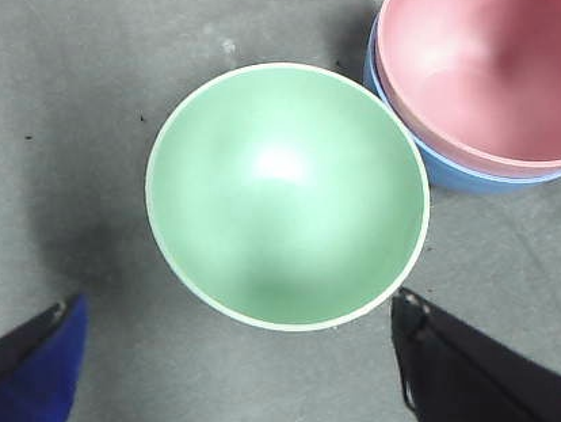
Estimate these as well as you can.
### Estimate the distance from the camera to the green bowl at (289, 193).
392 millimeters.

### Operator check: the green bowl left or right of TCP?
Right.

